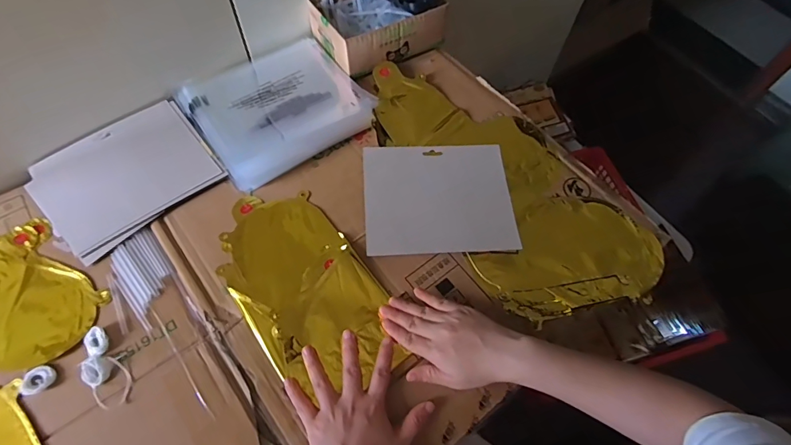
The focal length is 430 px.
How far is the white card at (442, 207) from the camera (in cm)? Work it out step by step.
Endpoints: (364, 202), (512, 202)
True size ≈ 19.5 cm
Size in the image = 512 − 364 = 148 px
Depth = focal length × true size / size in the image = 430 × 19.5 / 148 = 56.7 cm
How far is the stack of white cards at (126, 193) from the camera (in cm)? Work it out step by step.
Endpoints: (50, 222), (194, 128)
True size ≈ 22.7 cm
Size in the image = √((194 − 50)² + (222 − 128)²) = 172 px
Depth = focal length × true size / size in the image = 430 × 22.7 / 172 = 56.8 cm
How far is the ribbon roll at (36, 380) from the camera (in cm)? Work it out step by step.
Endpoints: (19, 392), (56, 372)
True size ≈ 4.3 cm
Size in the image = √((56 − 19)² + (392 − 372)²) = 42 px
Depth = focal length × true size / size in the image = 430 × 4.3 / 42 = 44.0 cm
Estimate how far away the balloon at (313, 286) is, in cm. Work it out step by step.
Endpoints: (250, 195), (365, 386)
True size ≈ 26.8 cm
Size in the image = √((365 − 250)² + (386 − 195)²) = 223 px
Depth = focal length × true size / size in the image = 430 × 26.8 / 223 = 51.7 cm
